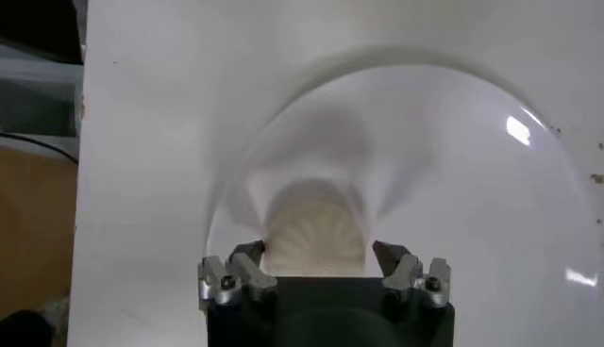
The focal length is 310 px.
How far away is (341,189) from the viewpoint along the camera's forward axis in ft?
0.820

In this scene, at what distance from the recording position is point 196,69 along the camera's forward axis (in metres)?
0.244

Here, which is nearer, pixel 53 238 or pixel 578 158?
pixel 578 158

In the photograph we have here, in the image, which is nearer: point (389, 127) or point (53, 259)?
point (389, 127)

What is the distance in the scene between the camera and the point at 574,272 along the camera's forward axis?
10.54 inches

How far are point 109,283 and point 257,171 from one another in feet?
0.482

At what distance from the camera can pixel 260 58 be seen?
248 millimetres

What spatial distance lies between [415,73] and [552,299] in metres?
0.235

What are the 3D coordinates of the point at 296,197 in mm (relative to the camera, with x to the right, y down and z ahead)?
(-7, 18, 244)

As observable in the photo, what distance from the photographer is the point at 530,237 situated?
26.7 cm

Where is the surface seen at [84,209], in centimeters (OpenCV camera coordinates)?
(-17.0, 2.7, 23.6)

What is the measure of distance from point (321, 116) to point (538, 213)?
8.09 inches

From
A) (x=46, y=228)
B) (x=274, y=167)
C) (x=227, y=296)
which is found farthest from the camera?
(x=46, y=228)

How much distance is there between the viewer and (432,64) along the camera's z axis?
0.261m

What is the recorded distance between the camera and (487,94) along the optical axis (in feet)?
0.799

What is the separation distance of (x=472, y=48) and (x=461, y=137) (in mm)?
79

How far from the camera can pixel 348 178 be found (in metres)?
0.250
